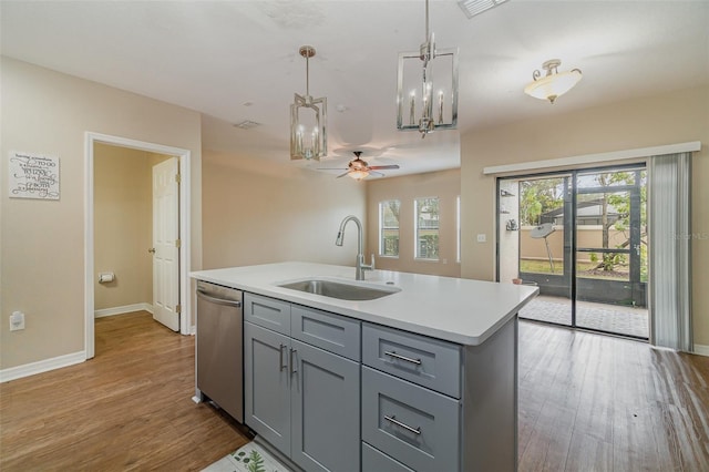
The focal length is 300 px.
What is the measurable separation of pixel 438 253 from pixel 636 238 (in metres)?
4.07

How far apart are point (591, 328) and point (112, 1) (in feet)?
18.5

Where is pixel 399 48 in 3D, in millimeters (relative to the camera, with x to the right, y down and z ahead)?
(363, -1520, 2426)

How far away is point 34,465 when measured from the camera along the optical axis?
1614 mm

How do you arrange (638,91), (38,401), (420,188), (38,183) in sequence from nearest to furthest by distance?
(38,401), (38,183), (638,91), (420,188)

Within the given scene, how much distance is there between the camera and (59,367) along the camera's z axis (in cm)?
274

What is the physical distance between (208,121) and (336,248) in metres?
4.60

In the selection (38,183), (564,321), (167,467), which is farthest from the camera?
(564,321)

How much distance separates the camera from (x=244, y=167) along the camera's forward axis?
19.4 feet

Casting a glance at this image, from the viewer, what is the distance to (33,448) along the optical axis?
1.75 metres

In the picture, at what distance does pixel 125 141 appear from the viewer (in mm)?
3121

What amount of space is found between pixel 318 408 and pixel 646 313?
424cm

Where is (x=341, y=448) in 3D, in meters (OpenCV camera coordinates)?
(-0.05, 0.91, 1.28)

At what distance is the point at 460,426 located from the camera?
0.97 meters

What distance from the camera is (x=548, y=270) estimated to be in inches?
166

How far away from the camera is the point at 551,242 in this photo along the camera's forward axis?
4168 mm

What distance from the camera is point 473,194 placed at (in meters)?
4.49

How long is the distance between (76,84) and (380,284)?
344cm

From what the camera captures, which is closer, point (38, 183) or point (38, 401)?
point (38, 401)

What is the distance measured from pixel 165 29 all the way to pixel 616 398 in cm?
437

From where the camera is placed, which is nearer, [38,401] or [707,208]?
[38,401]

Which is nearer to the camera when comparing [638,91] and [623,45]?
[623,45]

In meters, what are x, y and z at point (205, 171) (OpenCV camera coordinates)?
(-2.66, -1.16, 5.34)
